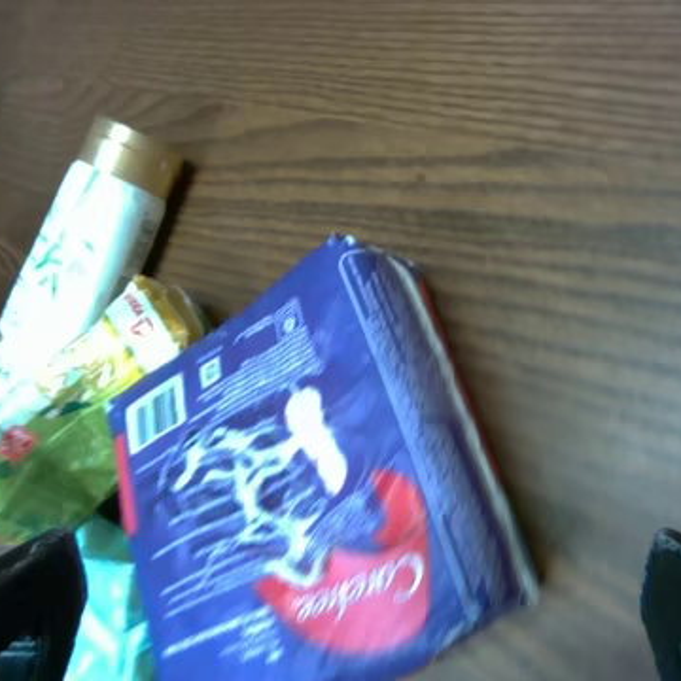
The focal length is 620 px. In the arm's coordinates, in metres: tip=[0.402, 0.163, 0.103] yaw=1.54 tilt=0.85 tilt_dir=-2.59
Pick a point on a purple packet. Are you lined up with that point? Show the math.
Purple packet: at (330, 547)
Spot straight below the gripper: (556, 530)
Gap right in the picture ~ -0.046 m
Gap up in the picture ~ -0.004 m
Picture right, in the arm's axes = (cos(yaw), sin(yaw)) = (cos(1.54), sin(1.54)) = (0.031, 1.000)
Picture up, in the arm's axes = (-sin(yaw), cos(yaw)) = (-1.000, 0.031)
Move = gap right * picture right + gap up * picture up = -0.046 * (0.031, 1.000) + (-0.004) * (-1.000, 0.031) = (0.003, -0.046) m
Target = tip + move = (0.402, 0.163) + (0.003, -0.046) = (0.405, 0.117) m
Length of the move = sqrt(0.003**2 + (-0.046)**2) = 0.046 m
Lined up (within 0.02 m)? 0.046 >= 0.02, so no
